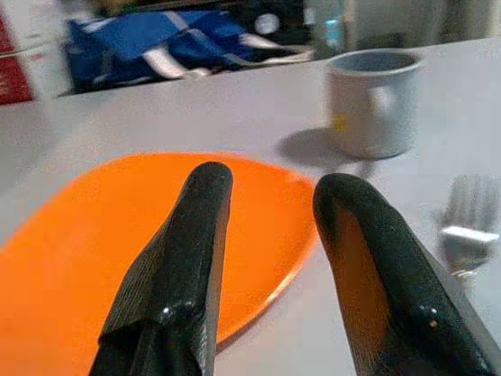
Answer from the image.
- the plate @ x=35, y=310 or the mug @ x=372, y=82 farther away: The mug
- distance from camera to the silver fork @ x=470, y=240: 21.8 cm
